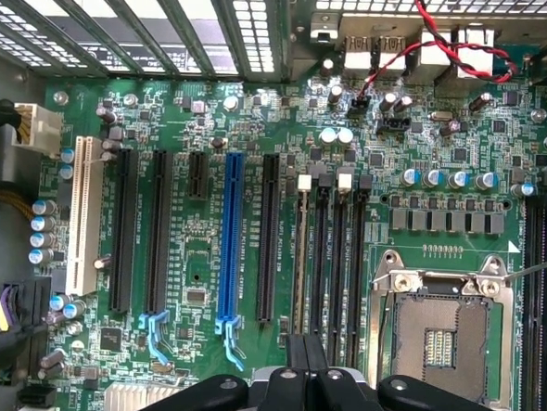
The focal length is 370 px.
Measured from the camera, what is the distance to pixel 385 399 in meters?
0.10

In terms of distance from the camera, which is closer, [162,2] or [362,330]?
[162,2]

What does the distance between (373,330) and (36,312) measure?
18.5cm

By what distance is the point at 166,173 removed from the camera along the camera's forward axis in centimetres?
20.6

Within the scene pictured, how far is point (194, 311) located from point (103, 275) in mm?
56

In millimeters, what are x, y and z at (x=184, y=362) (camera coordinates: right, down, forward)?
(-50, 88, 203)

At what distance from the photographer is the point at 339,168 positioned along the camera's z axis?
0.662 feet

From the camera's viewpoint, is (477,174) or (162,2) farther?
(477,174)

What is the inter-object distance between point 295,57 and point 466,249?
5.63 inches

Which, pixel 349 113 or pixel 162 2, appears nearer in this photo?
pixel 162 2

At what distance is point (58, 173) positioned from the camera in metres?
0.21

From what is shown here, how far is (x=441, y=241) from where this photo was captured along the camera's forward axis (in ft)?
0.65

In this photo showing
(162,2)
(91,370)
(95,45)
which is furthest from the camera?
(91,370)

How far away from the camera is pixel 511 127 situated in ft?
0.66

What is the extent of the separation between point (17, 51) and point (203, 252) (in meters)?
0.14

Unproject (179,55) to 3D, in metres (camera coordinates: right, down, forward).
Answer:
(-0.050, -0.080, 0.194)

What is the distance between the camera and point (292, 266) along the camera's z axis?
20.3cm

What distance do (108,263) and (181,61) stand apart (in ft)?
0.39

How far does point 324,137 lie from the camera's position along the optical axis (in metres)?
0.20

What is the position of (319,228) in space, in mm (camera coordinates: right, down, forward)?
(25, 13, 201)

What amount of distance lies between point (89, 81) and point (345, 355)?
0.21 meters

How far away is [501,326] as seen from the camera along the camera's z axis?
19.5cm

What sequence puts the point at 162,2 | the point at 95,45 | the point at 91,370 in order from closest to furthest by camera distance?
the point at 162,2 < the point at 95,45 < the point at 91,370
